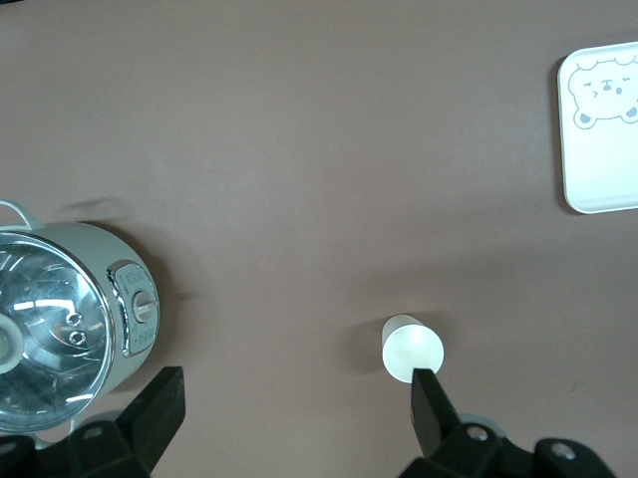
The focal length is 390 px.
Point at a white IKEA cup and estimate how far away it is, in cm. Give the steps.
Position in the image: (413, 346)
Edge pixels: (383, 349), (443, 349)
Apparent span = 443 - 383 = 60 px
Real span ≈ 7.7 cm
Distance from the camera = focal length × real span / apparent span = 390 × 7.7 / 60 = 50.0 cm
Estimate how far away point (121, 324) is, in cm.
46.7
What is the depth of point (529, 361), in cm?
56.7
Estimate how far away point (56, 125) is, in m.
0.554
